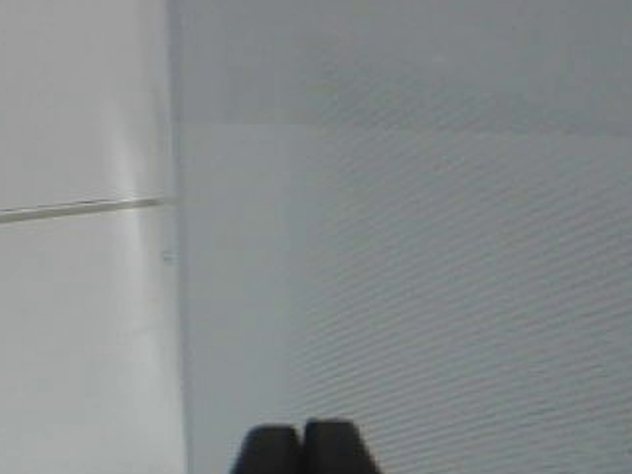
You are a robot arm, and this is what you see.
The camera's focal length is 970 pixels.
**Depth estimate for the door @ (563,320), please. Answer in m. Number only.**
0.211

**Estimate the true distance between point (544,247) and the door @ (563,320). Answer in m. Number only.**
0.017

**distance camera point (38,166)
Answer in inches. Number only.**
22.7

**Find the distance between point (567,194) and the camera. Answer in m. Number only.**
0.198

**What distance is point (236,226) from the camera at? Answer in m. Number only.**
0.278

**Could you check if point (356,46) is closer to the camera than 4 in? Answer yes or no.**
no

